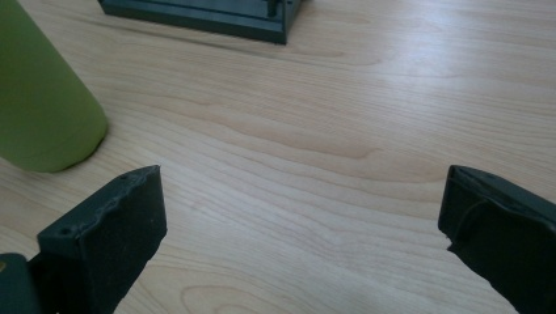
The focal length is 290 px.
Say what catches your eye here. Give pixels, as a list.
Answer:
- wire basket (217, 16)

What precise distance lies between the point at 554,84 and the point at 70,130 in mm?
351

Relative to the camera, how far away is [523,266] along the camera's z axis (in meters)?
0.063

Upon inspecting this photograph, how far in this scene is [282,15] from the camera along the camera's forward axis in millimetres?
253

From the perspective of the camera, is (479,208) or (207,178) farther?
(207,178)

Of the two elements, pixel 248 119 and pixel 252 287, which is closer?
pixel 252 287

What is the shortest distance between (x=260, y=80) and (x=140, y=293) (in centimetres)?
17.7

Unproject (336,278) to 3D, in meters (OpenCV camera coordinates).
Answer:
(0.031, 0.065, 0.151)

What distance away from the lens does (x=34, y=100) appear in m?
0.162

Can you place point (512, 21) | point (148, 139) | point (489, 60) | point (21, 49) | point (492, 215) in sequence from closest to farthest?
point (492, 215) → point (21, 49) → point (148, 139) → point (489, 60) → point (512, 21)

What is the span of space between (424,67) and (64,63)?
0.268m

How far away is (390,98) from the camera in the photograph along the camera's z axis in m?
0.221

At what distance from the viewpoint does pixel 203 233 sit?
0.170 meters

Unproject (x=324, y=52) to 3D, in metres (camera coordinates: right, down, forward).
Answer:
(0.043, -0.095, 0.260)

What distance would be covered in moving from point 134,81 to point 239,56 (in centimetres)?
9.8

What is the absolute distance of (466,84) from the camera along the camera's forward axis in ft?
0.736

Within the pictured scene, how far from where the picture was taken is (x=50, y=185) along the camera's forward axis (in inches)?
7.82

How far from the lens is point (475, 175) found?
0.077 meters
